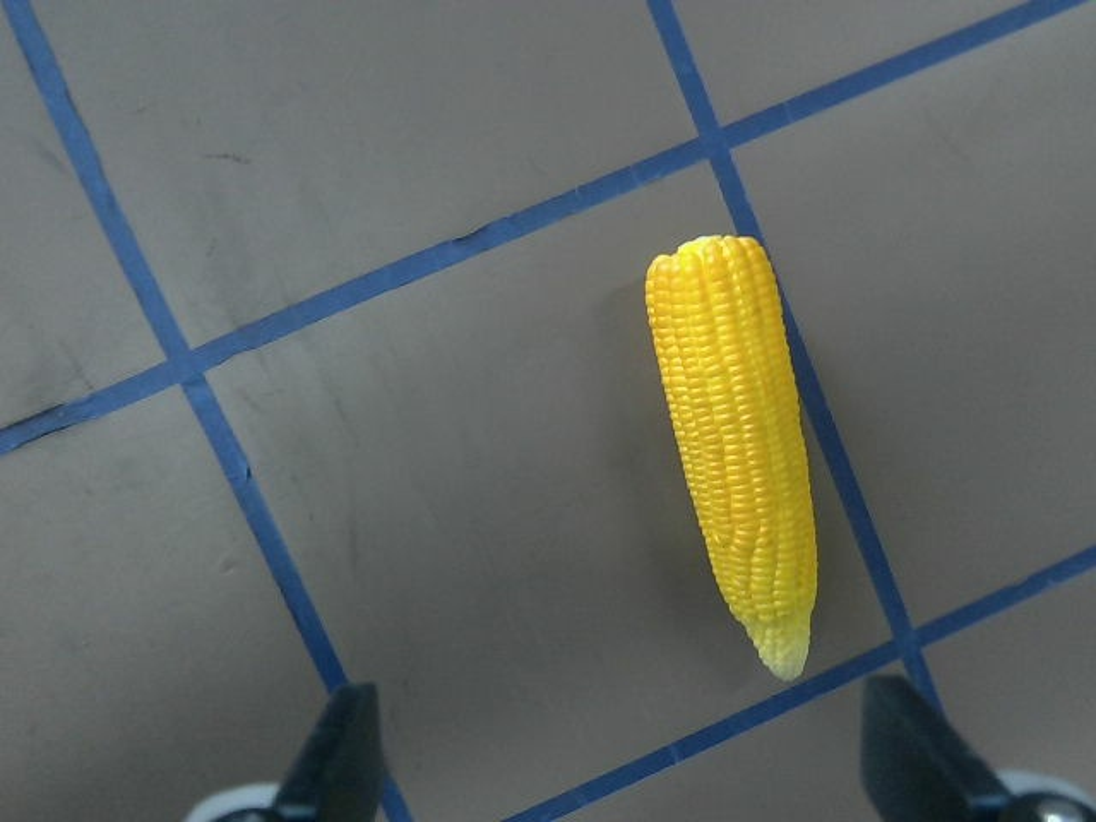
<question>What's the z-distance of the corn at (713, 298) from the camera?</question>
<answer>12.0 in</answer>
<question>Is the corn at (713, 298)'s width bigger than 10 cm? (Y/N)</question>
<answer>N</answer>
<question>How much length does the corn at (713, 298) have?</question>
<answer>7.5 in</answer>
